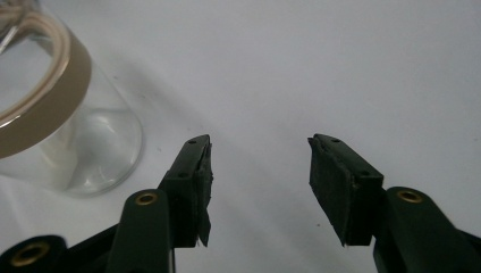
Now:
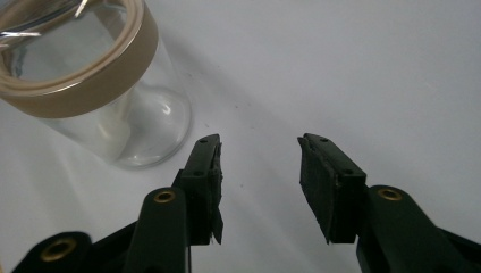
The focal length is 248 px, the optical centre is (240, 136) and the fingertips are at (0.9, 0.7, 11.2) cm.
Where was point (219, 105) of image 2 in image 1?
[172, 127]
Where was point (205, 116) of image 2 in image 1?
[159, 139]
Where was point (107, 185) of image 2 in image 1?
[57, 216]
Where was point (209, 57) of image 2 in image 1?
[162, 78]
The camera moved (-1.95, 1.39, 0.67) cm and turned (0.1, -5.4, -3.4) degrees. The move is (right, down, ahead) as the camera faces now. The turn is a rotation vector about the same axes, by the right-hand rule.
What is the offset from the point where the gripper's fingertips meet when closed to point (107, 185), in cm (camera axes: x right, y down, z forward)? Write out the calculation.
In image 1: (57, 216)
Lens distortion: small, but the point shifts too little to triangulate reliably
Depth by eye ≈ 17.5 cm
Right of the camera = (x − centre x) × depth / focal length = (107 − 240) × 17.5 / 248 = -9.4 cm
Down from the camera = (y − centre y) × depth / focal length = (185 − 136) × 17.5 / 248 = 3.5 cm
From the fingertips = (right, down, depth) − fingertips = (-9.4, 3.5, 17.5) − (0.9, 0.7, 11.2) = (-10.3, 2.8, 6.3) cm
Between the fingers? no
